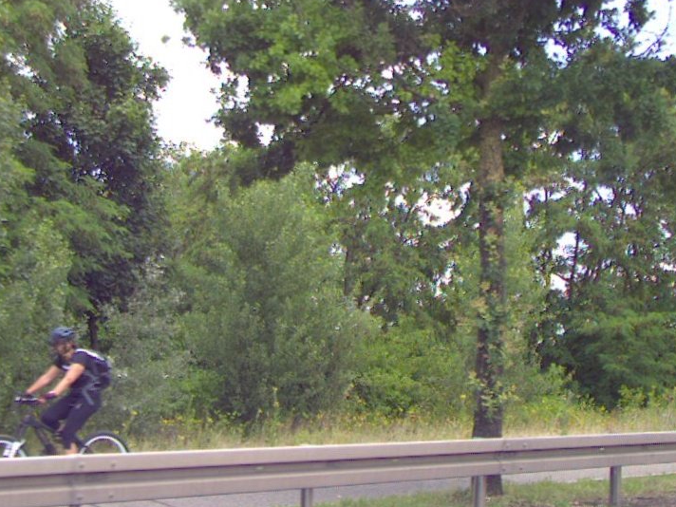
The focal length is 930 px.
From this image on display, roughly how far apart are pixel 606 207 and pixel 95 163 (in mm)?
16915

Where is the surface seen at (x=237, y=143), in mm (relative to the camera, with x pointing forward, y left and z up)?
(11871, 1283, 1316)

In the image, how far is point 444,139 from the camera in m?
9.52

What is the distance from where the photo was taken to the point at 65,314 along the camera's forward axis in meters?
14.0

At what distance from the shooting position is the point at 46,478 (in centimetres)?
550

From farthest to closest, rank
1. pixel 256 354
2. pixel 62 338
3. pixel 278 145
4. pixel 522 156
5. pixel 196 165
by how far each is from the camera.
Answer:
pixel 196 165 > pixel 256 354 > pixel 62 338 > pixel 278 145 > pixel 522 156

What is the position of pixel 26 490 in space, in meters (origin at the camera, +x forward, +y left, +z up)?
(5.41, 1.90, -1.38)

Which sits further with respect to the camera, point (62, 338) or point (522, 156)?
point (62, 338)

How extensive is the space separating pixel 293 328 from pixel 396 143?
7.03 metres

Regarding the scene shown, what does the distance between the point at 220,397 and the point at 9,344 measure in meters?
5.41

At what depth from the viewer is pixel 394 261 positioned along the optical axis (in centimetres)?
2712

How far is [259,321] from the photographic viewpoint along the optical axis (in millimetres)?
18023

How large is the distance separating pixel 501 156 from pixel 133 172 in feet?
49.9

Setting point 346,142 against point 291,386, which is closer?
point 346,142

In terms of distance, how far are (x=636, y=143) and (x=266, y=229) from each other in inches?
339

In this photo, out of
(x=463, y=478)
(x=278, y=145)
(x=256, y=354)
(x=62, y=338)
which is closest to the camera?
(x=463, y=478)

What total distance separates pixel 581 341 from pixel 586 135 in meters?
19.4

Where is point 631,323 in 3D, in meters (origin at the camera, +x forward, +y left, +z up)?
(28.96, -8.47, -2.02)

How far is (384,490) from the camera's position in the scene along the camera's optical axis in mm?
9488

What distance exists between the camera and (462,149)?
1072 centimetres

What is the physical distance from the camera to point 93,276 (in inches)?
895

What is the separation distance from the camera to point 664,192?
1274 inches

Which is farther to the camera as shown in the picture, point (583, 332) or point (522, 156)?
point (583, 332)
